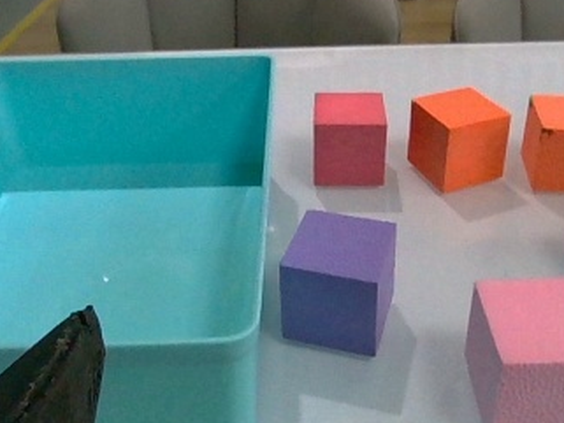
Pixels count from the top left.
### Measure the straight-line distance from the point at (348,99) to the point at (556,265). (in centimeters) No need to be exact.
About 21 centimeters.

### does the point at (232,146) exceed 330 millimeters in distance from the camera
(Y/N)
Y

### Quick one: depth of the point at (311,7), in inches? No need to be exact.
The depth is 40 inches.

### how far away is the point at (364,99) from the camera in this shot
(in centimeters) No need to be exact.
Estimated at 58 centimeters.

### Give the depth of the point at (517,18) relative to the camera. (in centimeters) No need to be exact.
98 centimeters, roughly.

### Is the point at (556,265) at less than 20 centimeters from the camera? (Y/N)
N

